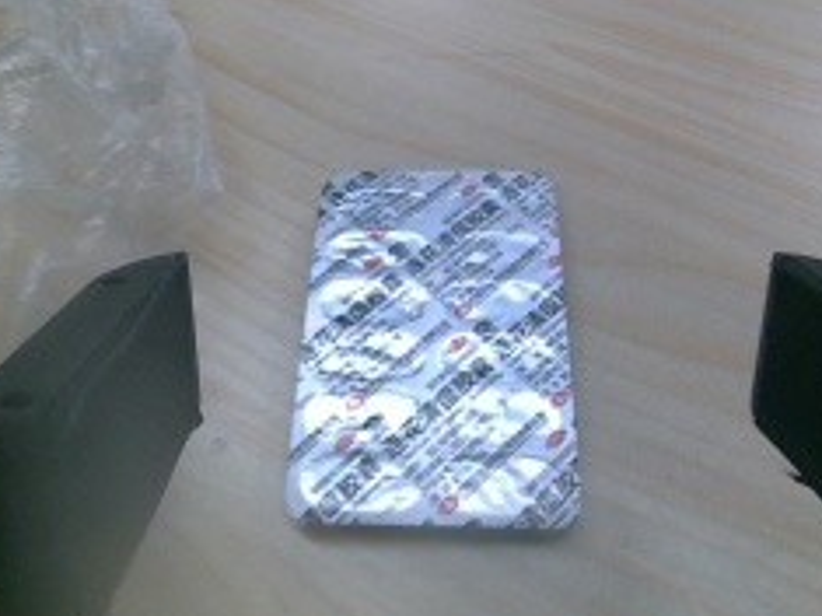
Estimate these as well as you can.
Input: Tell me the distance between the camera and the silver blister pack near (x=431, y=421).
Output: Close to 6.1 in.
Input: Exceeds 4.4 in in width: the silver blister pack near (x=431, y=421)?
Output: no
